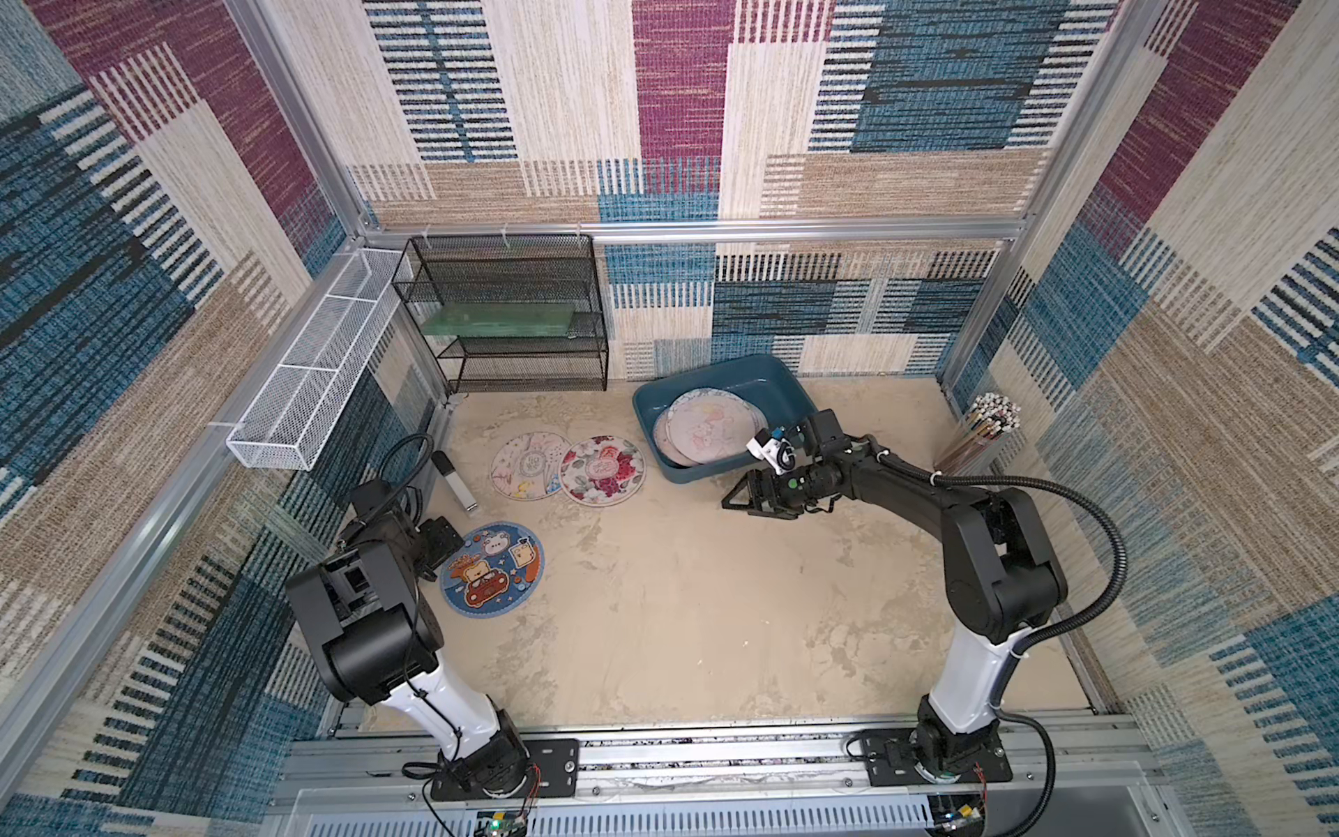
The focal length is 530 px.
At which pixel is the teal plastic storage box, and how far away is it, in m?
(787, 403), 1.172 m
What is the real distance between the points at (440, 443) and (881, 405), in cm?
99.0
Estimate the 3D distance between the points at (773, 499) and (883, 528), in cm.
30.5
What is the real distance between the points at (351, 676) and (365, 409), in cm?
64.7
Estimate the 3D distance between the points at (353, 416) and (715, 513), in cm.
67.8
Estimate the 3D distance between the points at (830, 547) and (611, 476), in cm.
44.2
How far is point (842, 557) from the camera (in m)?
0.95
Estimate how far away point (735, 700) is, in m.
0.81
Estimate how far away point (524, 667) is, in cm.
84.5
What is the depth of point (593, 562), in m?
0.96
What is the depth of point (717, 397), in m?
1.16
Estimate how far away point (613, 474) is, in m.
1.07
